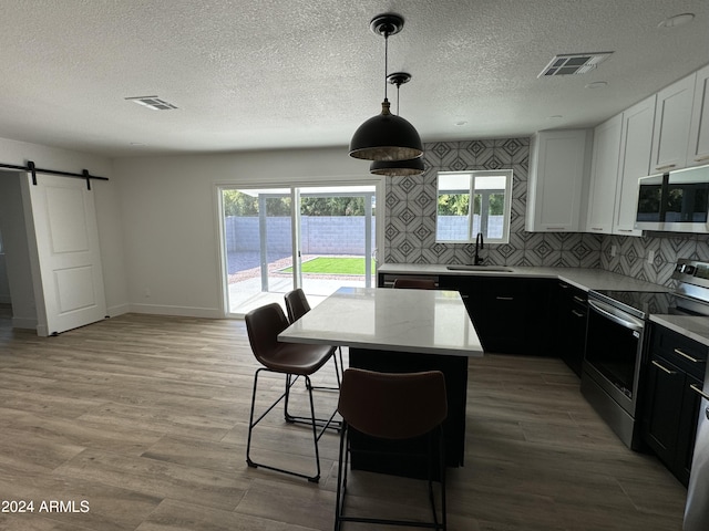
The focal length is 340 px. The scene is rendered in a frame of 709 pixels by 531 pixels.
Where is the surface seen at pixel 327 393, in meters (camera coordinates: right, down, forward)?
(-0.24, 1.12, 2.94)

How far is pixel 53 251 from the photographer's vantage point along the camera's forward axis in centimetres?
450

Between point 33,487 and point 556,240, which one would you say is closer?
point 33,487

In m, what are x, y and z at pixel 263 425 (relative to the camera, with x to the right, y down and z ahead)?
(-0.67, 1.18, 2.47)

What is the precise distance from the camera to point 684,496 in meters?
1.82

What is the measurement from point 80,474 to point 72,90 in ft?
8.72

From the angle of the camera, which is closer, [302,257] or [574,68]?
[574,68]

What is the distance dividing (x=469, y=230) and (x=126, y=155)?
16.8 feet

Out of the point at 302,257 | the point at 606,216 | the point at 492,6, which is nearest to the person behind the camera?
the point at 492,6

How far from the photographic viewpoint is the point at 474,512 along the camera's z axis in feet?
5.68

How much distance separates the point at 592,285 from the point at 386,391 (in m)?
2.50

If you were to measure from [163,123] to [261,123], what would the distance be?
0.98 metres

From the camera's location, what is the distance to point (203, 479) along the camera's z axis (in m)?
1.96

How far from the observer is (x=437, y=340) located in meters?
1.60

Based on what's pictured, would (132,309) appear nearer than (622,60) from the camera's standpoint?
No

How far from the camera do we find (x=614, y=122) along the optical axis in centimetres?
318

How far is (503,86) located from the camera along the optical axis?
98.3 inches

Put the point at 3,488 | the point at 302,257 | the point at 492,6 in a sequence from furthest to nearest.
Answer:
1. the point at 302,257
2. the point at 3,488
3. the point at 492,6

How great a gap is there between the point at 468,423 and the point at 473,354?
1.33 m

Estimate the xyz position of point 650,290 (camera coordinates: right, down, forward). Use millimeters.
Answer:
(2424, 204, 2742)

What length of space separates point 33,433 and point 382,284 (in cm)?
325

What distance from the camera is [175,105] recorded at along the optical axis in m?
2.85

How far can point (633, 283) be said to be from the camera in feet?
10.0
